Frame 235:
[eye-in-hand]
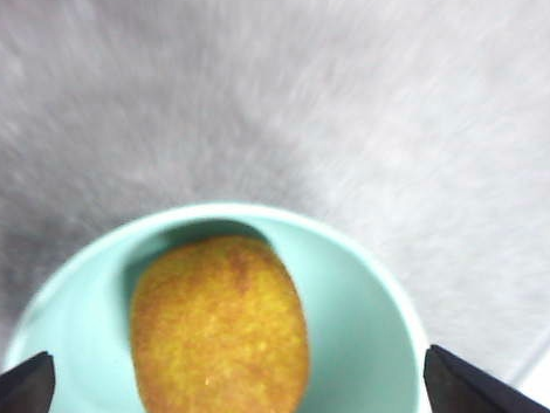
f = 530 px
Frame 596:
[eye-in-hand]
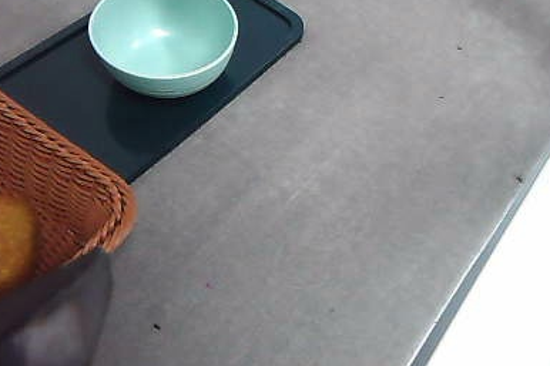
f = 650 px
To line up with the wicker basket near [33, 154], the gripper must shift left.
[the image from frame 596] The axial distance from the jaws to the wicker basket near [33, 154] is 13 in.
